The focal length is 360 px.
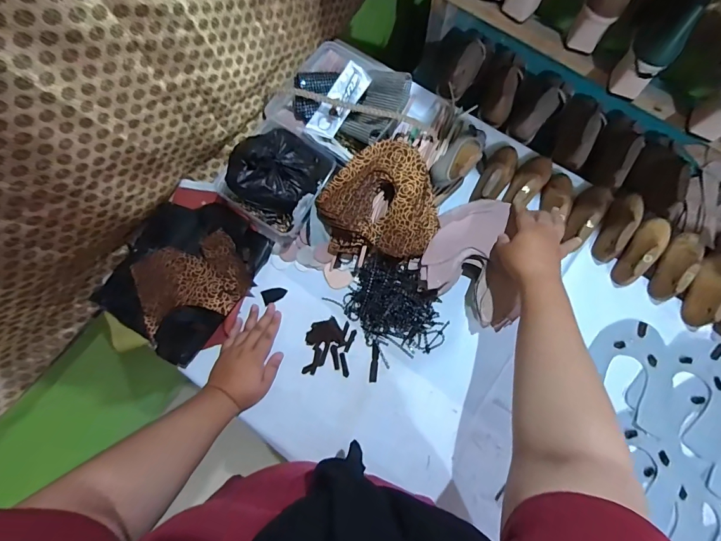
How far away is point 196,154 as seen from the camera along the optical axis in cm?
65.1

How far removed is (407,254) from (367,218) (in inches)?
3.45

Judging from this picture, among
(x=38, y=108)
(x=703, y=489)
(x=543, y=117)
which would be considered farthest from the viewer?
(x=543, y=117)

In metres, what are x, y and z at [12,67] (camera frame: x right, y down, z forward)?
(-0.339, -0.198, 0.353)

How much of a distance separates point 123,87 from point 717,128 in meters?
0.832

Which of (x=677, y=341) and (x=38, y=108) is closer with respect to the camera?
(x=38, y=108)

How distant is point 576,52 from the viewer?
0.601 m

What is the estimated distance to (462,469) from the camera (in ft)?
1.854

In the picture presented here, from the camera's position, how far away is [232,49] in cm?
55.1

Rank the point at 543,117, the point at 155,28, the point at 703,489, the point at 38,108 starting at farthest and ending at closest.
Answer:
the point at 543,117
the point at 703,489
the point at 155,28
the point at 38,108

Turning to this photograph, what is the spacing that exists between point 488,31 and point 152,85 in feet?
2.574

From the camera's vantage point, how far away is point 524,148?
68.6 cm

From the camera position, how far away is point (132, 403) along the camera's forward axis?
3.711 feet

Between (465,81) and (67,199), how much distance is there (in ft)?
2.503

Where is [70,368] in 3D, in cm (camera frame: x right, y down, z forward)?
(-63.3, 21.3, 79.0)

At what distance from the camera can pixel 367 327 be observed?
0.614m

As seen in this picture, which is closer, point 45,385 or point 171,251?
point 171,251

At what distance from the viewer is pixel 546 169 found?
657mm

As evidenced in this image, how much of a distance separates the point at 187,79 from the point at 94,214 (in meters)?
0.242

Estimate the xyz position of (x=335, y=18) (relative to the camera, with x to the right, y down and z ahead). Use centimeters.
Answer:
(-5.0, -50.8, 73.1)

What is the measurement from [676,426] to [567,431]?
0.365 m

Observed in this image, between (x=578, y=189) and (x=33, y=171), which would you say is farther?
(x=578, y=189)

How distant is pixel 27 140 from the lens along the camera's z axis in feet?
1.315
